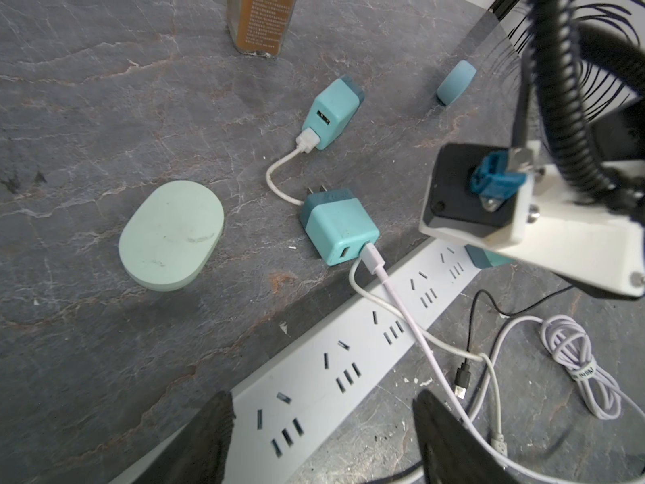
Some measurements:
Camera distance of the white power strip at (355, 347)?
157 millimeters
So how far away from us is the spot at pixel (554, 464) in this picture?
233 millimeters
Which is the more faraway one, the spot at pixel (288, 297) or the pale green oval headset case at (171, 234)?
the spot at pixel (288, 297)
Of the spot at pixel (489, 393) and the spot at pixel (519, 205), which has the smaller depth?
the spot at pixel (519, 205)
